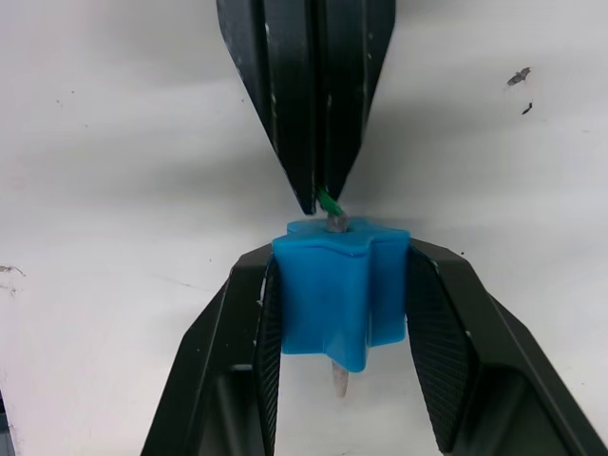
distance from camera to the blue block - 7.9 cm.
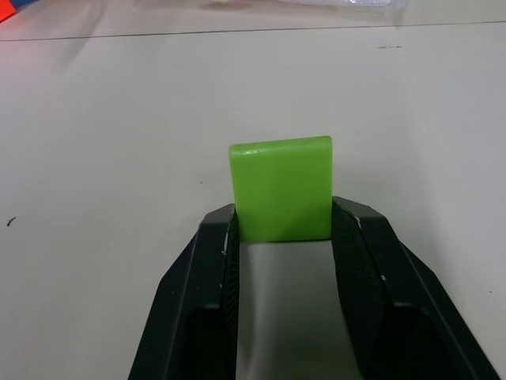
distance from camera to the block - 8.9 cm.
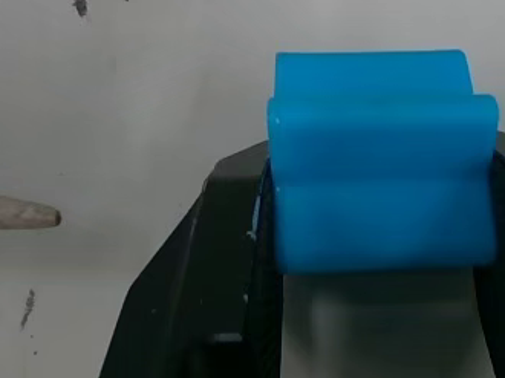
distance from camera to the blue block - 7.8 cm.
